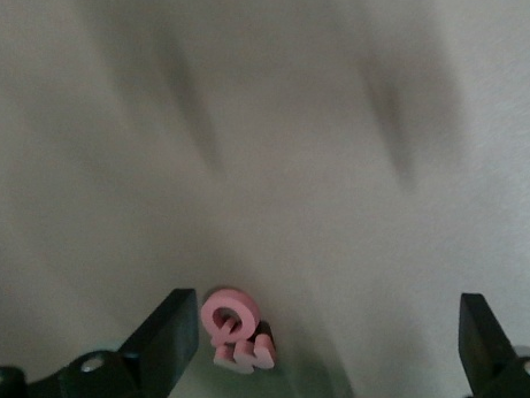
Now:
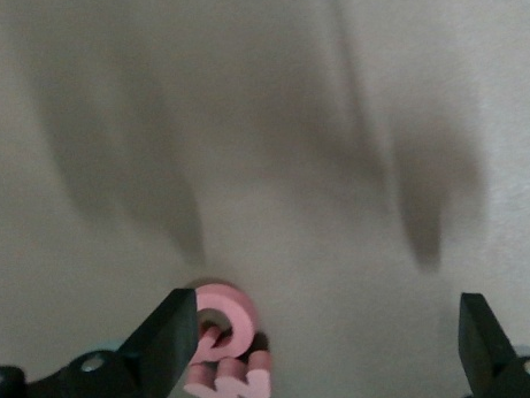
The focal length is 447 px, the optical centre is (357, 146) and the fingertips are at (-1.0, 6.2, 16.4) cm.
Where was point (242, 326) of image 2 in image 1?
[248, 319]
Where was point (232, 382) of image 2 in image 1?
[246, 356]
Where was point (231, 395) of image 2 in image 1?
[247, 365]
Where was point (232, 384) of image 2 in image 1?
[246, 358]
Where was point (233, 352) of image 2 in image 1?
[245, 336]
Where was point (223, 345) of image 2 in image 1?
[237, 331]
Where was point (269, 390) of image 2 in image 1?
[273, 360]
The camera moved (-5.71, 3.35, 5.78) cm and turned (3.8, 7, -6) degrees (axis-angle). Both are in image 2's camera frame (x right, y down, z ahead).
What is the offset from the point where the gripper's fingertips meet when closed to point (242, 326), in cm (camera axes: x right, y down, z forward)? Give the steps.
In image 1: (248, 319)
Lens distortion: small
With the camera's turn undone = (248, 319) rotated by (-3.8, -7, 6) degrees = (163, 346)
Shift in x = 163 - 242 = -79 px
Pixels from centre = 163 - 357 = -194 px
Depth = (focal length * move right - pixels from centre * move ahead) / shift = (447 * (-5.71) - (-194) * 5.78) / (-79) = (-2552.37 - (-1121.32)) / (-79) = -1431.05 / (-79) = 18.1 cm
Right of the camera = (x - centre x) * depth / focal length = (242 - 357) * 18.1 / 447 = -4.7 cm
Down from the camera = (y - centre y) * depth / focal length = (326 - 146) * 18.1 / 447 = 7.3 cm
Offset = (right, down, depth) - fingertips = (-4.7, 7.3, 18.1) - (-1.0, 6.2, 16.4) = (-3.7, 1.1, 1.7) cm
Between the fingers? no
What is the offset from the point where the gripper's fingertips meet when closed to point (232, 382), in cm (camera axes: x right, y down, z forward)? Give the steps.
In image 1: (246, 356)
Lens distortion: small
With the camera's turn undone = (246, 356) rotated by (-3.8, -7, 6) degrees = (156, 387)
Shift in x = 156 - 232 = -76 px
Pixels from centre = 156 - 357 = -201 px
Depth = (focal length * move right - pixels from centre * move ahead) / shift = (447 * (-5.71) - (-201) * 5.78) / (-76) = (-2552.37 - (-1161.78)) / (-76) = -1390.59 / (-76) = 18.3 cm
Right of the camera: about -5.2 cm
Down from the camera: about 9.8 cm
Offset = (right, down, depth) - fingertips = (-5.2, 9.8, 18.3) - (-1.0, 6.2, 16.4) = (-4.2, 3.6, 1.9) cm
Between the fingers? no
